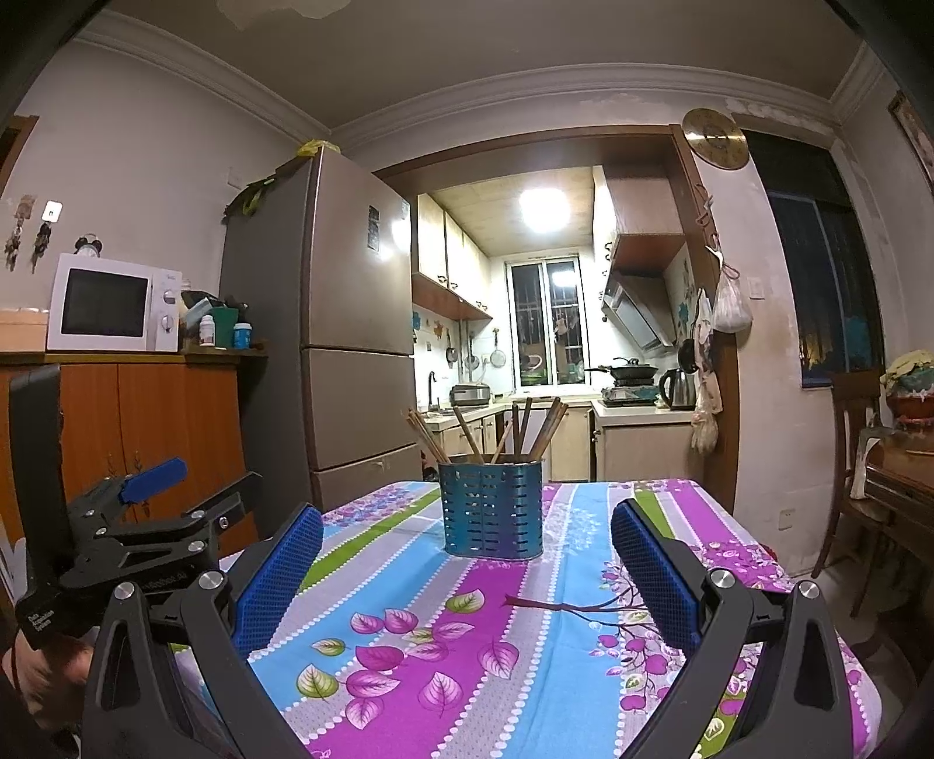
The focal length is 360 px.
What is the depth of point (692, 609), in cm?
6.2
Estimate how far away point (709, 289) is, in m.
1.206
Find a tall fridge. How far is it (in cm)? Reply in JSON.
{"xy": [319, 270], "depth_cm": 94.7}
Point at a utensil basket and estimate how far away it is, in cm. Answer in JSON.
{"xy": [491, 504], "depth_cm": 46.7}
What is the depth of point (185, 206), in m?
0.940
